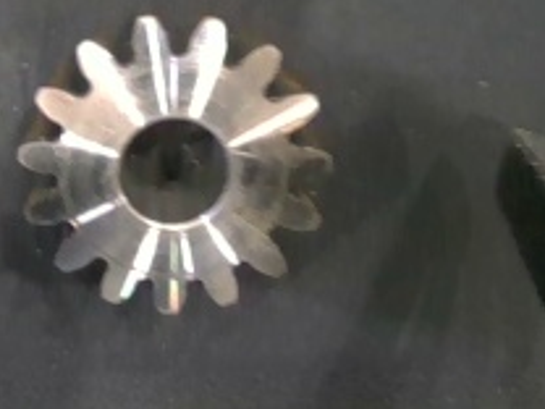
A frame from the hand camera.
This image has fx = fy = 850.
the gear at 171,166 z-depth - 12.3 centimetres
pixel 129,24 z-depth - 13.1 centimetres
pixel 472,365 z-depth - 15.9 centimetres
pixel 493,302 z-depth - 15.6 centimetres
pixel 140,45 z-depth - 11.3 centimetres
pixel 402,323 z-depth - 15.4 centimetres
